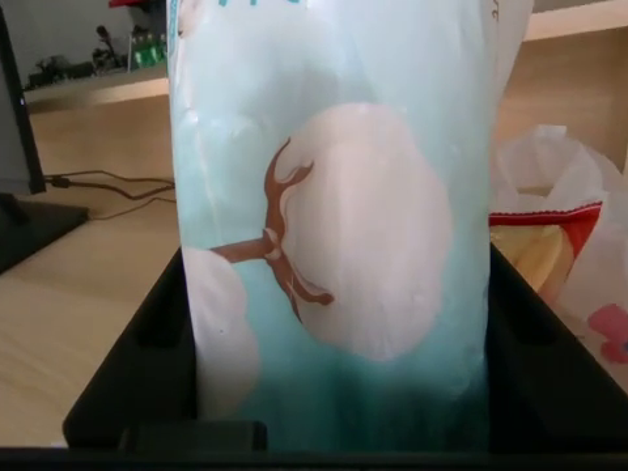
The camera's distance to point <58, 253> is greater than its distance to point <56, 340> by 16.3 cm.
Measured from the camera, point <29, 297> is 47.0 cm away.
The estimated depth of point <9, 138> from the camera is 44.7 cm.
